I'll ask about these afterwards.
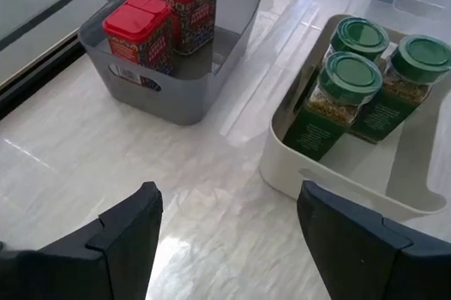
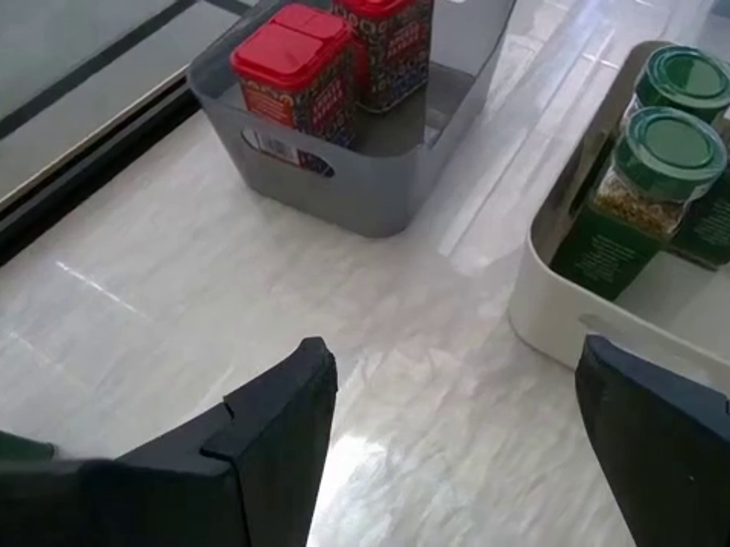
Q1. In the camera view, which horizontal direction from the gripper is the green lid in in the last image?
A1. right

